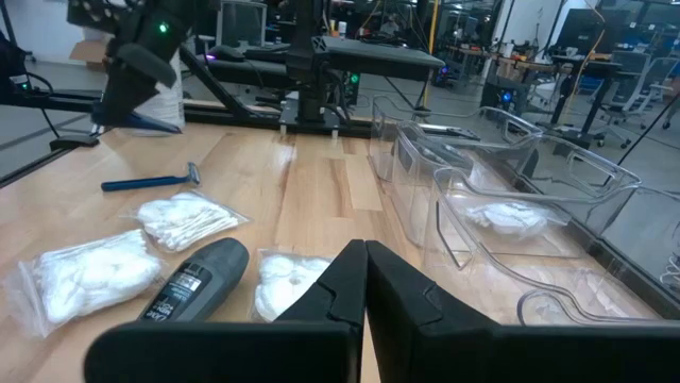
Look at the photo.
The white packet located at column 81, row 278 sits 264 mm from the gripper's fingertips.
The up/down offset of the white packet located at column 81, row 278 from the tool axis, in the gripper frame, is 98 mm down.
